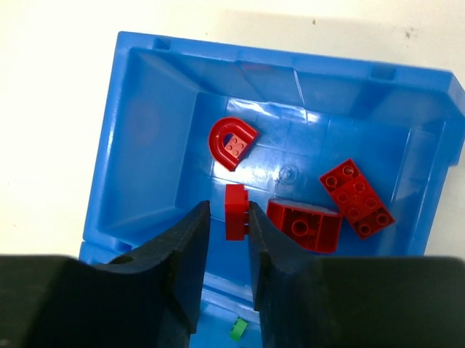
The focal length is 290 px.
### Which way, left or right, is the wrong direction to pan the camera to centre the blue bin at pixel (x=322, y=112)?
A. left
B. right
A

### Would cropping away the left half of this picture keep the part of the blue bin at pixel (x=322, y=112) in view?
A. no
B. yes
B

